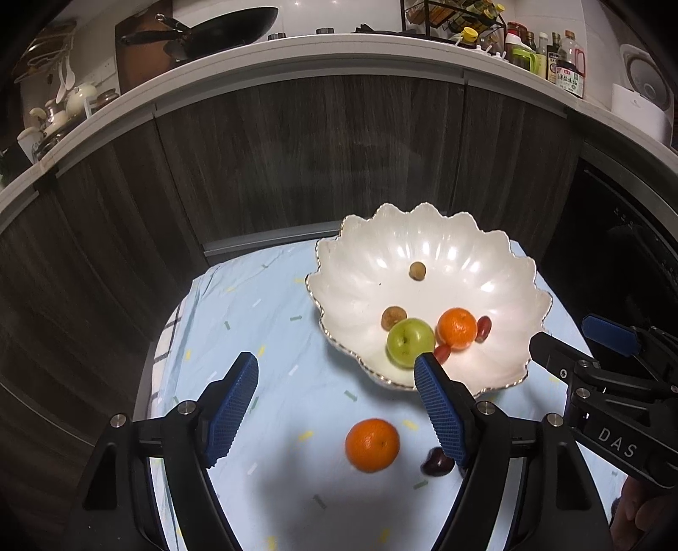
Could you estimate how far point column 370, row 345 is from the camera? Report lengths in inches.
10.6 inches
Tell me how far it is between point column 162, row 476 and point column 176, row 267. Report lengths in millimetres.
515 millimetres
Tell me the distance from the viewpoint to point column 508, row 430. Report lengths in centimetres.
5.8 centimetres
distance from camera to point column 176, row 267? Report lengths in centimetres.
56.3 centimetres
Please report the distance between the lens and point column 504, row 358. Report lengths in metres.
0.231 metres
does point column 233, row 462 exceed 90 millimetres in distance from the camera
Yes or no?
Yes
